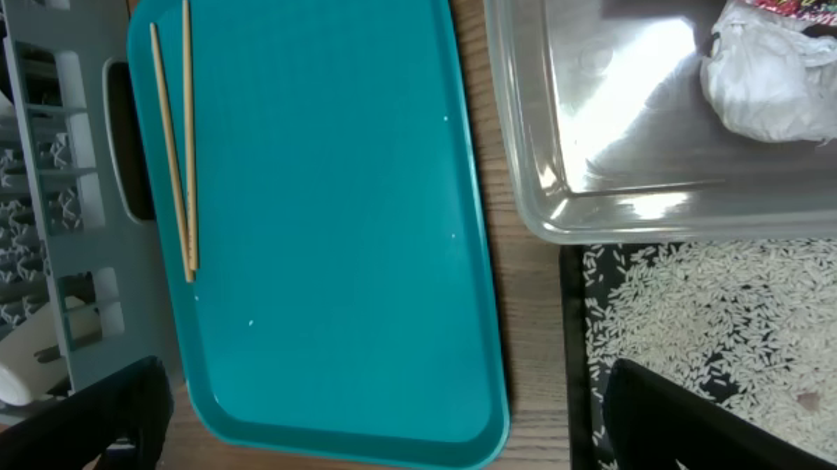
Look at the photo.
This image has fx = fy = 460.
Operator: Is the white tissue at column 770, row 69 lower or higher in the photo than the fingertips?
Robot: In the photo, the white tissue at column 770, row 69 appears higher than the fingertips.
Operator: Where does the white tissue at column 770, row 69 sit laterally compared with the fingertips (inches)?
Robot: 6.9 in right to line up with the white tissue at column 770, row 69.
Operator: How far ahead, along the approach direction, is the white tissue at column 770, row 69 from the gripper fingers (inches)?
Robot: Looks like 5.7 in.
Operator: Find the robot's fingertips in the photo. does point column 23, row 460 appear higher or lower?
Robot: Point column 23, row 460 is lower in the photo.
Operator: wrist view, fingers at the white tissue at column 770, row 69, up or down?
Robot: Go up to aim at the white tissue at column 770, row 69.
